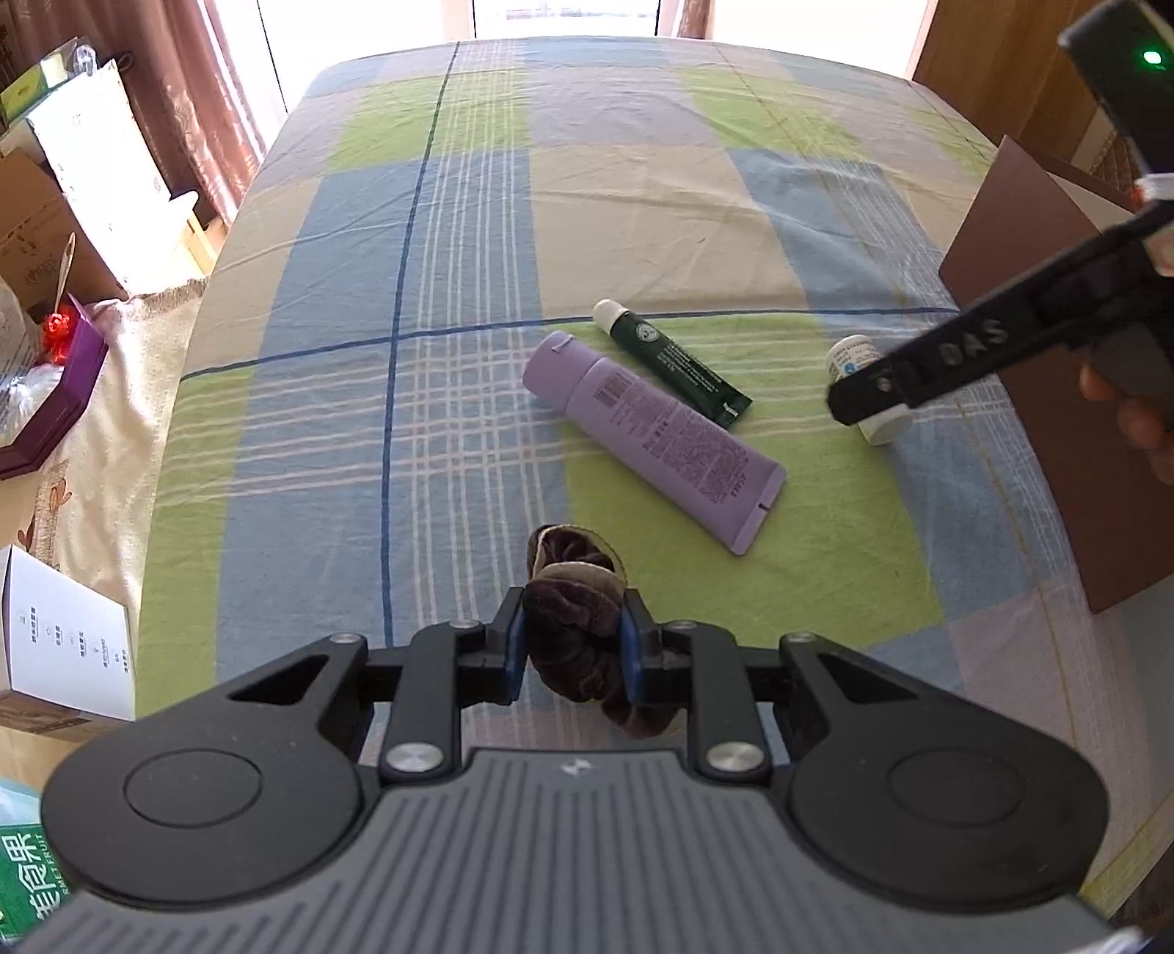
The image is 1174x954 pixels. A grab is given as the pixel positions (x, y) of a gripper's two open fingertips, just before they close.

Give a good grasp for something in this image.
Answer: [[591, 488], [678, 382]]

